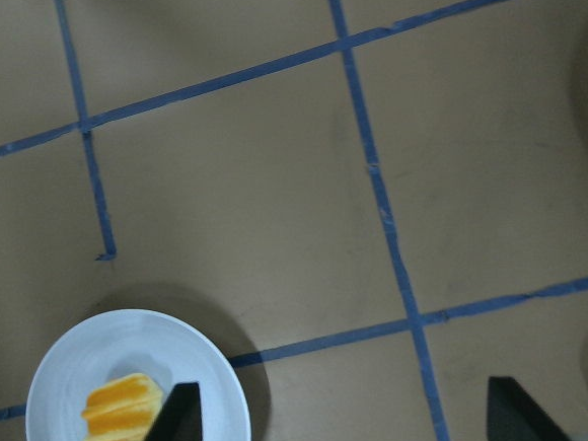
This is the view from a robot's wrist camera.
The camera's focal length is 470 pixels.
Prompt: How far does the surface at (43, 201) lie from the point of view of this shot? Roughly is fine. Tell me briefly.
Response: The range from the camera to the surface at (43, 201) is 44 cm.

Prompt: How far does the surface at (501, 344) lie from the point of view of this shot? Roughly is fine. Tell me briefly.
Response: The range from the camera to the surface at (501, 344) is 37 cm.

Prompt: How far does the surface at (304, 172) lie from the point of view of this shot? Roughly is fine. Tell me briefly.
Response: The range from the camera to the surface at (304, 172) is 40 cm.

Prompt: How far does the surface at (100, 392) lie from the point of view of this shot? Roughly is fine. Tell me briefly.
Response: The range from the camera to the surface at (100, 392) is 39 cm.

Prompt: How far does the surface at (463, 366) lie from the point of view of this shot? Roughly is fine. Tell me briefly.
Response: The range from the camera to the surface at (463, 366) is 37 cm.

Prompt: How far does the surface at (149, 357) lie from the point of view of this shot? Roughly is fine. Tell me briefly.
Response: The range from the camera to the surface at (149, 357) is 42 cm.

